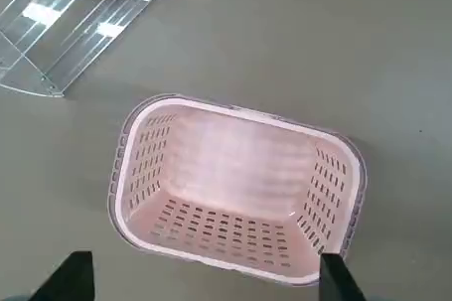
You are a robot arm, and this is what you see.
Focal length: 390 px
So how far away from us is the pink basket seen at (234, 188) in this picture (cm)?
The camera is 63.7 centimeters from the pink basket seen at (234, 188).
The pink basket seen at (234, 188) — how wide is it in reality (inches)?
Maybe 7.9 inches.
